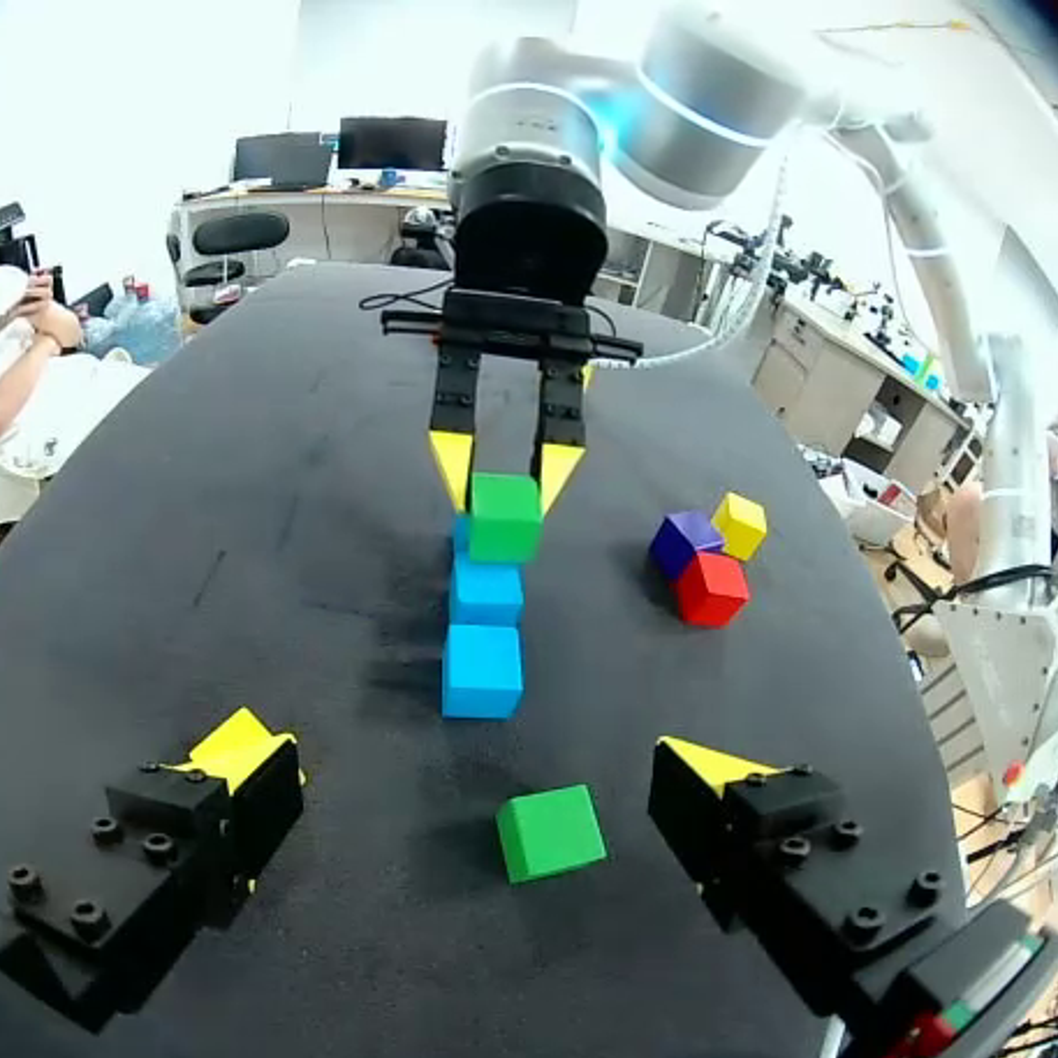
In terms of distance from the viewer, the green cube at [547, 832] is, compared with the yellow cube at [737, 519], closer.
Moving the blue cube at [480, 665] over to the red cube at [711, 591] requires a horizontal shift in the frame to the right.
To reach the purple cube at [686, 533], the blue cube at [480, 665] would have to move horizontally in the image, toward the right.
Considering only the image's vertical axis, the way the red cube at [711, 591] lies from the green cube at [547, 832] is up.
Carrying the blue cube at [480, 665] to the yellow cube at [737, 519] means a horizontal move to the right in the frame.
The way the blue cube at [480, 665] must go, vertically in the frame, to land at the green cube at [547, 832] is down.
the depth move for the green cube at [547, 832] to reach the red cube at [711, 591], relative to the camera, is farther
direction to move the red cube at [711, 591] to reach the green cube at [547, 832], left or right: left
